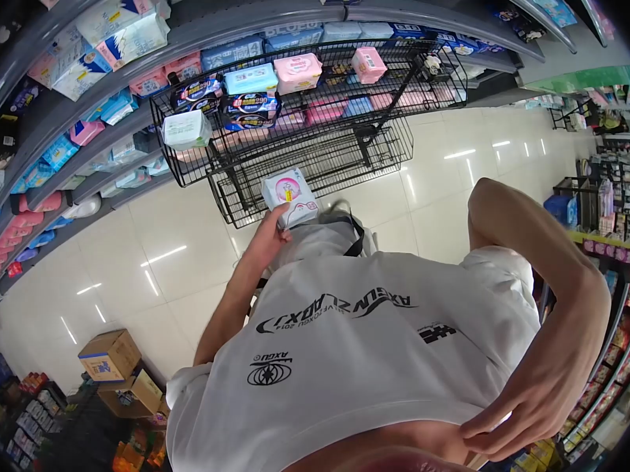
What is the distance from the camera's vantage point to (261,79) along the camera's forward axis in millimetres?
454

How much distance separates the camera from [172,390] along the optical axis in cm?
25.8

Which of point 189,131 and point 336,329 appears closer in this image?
point 336,329

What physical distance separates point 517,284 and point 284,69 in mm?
594

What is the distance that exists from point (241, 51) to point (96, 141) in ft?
1.689

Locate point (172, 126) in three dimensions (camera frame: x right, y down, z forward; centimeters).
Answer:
(-31.4, -24.4, 43.0)

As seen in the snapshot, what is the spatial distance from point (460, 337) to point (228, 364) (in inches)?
10.87

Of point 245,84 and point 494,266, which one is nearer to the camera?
point 494,266

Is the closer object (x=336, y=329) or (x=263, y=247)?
(x=336, y=329)

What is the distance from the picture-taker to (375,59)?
510mm

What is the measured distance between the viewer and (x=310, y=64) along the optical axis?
18.37 inches

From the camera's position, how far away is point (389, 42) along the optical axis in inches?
21.45

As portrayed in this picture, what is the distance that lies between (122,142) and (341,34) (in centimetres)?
82.3

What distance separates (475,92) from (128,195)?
98.78 inches

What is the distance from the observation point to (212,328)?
403 mm

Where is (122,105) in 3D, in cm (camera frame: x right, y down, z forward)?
(-48.5, -33.7, 40.3)

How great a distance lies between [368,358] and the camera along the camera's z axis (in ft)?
0.685

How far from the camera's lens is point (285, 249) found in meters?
0.542

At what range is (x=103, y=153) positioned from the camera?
24.45 inches

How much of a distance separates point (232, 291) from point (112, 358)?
62.61 inches

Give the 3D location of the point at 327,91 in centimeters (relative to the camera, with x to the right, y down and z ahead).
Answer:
(7.1, -76.6, 112.3)
